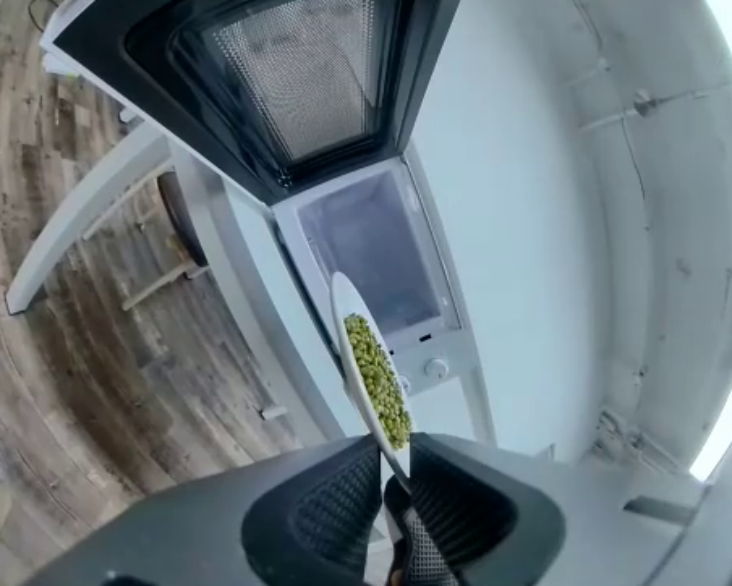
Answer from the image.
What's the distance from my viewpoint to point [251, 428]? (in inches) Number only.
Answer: 44.1
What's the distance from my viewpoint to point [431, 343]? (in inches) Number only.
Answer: 17.5
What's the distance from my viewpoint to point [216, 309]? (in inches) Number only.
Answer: 52.2
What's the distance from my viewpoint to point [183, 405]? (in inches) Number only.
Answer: 30.9
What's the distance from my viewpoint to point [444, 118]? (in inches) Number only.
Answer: 55.3
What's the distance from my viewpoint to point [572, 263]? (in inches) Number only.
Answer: 63.7
